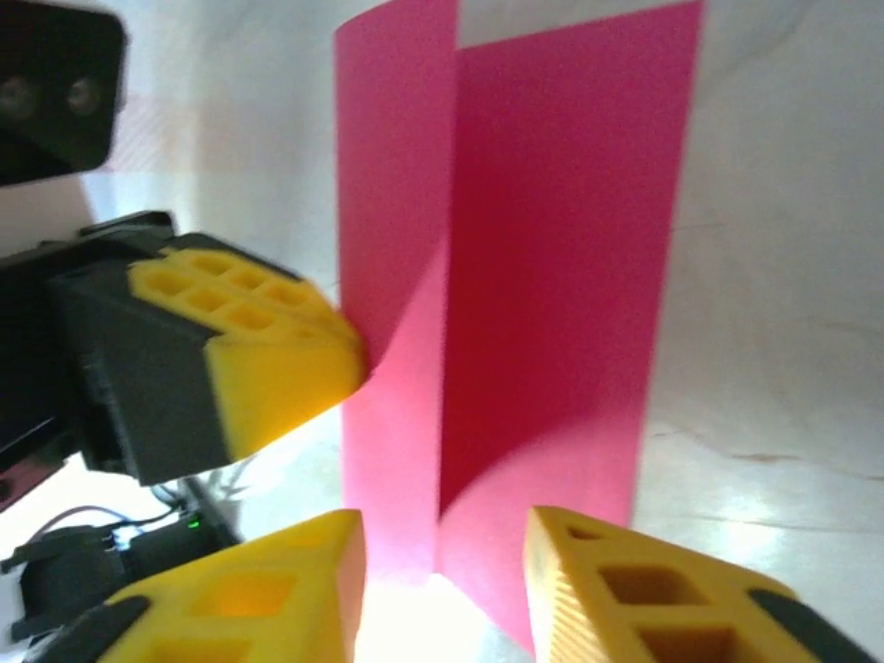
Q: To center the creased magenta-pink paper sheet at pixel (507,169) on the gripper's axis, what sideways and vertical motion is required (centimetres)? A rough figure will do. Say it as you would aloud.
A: Right by two centimetres, up by five centimetres.
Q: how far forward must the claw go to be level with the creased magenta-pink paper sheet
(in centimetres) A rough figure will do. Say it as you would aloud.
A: Nine centimetres.
